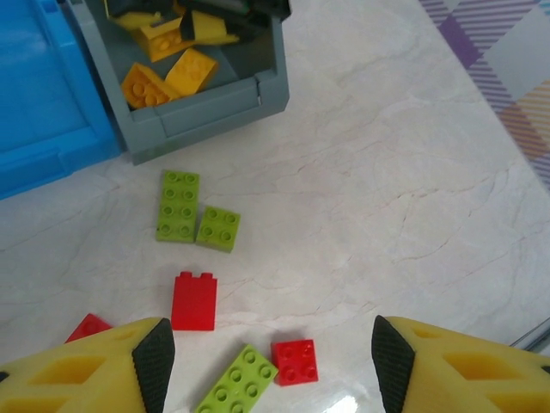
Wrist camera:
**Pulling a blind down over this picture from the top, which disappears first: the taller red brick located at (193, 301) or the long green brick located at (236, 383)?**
The taller red brick

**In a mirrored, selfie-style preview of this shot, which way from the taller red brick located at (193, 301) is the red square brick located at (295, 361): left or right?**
Left

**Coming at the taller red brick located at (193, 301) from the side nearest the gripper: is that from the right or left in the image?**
Right

